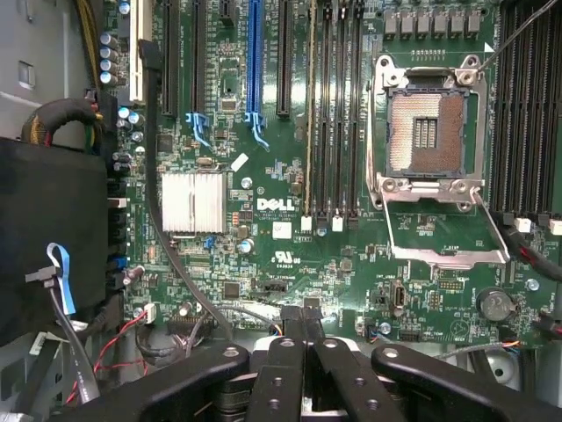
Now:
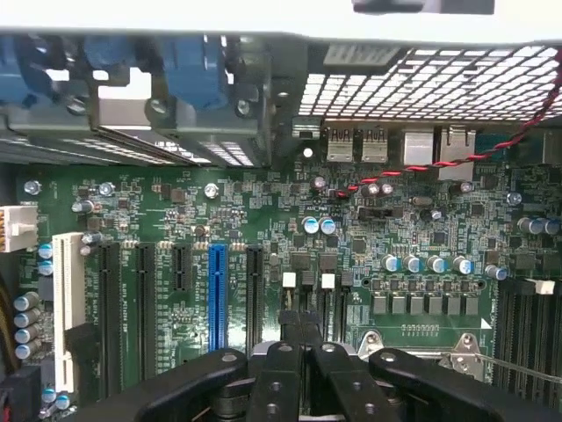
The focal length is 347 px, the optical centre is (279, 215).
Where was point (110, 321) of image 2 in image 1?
[171, 51]
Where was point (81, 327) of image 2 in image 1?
[150, 43]
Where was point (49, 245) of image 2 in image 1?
out of view
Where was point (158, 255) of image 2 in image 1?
[209, 1]
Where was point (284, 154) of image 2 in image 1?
out of view
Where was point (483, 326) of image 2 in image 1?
[485, 50]
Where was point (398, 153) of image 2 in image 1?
out of view
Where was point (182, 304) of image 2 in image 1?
[226, 41]
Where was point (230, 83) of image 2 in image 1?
out of view
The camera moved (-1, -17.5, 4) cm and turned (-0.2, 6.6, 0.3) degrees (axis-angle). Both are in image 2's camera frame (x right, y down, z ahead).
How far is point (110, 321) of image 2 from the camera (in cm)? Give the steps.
Same point in image 1: (171, 51)
Lens distortion: small
Without the rotation = (171, 51) rotated by (0.2, -6.6, -0.3) degrees = (124, 43)
Disparity in y = 43 - 321 = -278 px
Pixels from centre = 43 - 215 = -172 px
Depth = (focal length · move down - pixels from centre · move ahead) / disparity = (347 · (-17.5) - (-172) · 4) / (-278) = (-6072.5 - (-688)) / (-278) = -5384.5 / (-278) = 19.4 cm
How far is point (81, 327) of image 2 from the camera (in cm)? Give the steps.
Same point in image 1: (150, 43)
Lens distortion: small
Without the rotation = (150, 43) rotated by (0.2, -6.6, -0.3) degrees = (101, 33)
Disparity in y = 33 - 327 = -294 px
Pixels from centre = 33 - 215 = -182 px
Depth = (focal length · move down - pixels from centre · move ahead) / disparity = (347 · (-17.5) - (-182) · 4) / (-294) = (-6072.5 - (-728)) / (-294) = -5344.5 / (-294) = 18.2 cm
